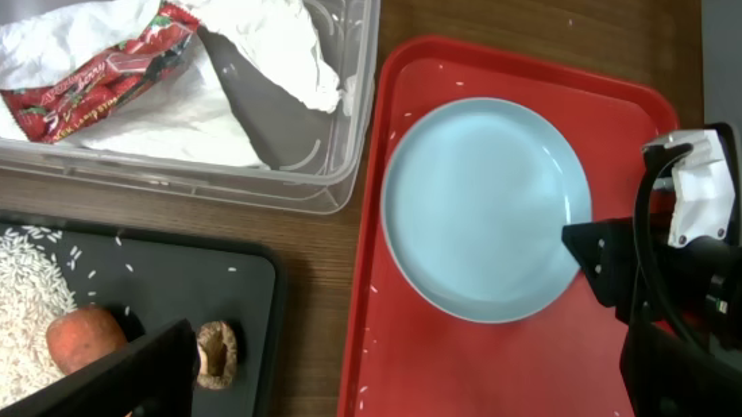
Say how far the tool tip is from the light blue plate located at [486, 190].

Something like 291 millimeters.

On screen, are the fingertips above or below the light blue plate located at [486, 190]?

In the photo, the fingertips are below the light blue plate located at [486, 190].

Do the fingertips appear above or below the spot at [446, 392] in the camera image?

In the camera image, the fingertips are above the spot at [446, 392].

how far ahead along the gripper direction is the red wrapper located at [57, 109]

198 millimeters forward.

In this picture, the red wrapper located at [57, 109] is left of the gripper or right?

The red wrapper located at [57, 109]? left.

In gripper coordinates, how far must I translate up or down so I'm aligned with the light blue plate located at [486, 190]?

Move 97 millimeters down.

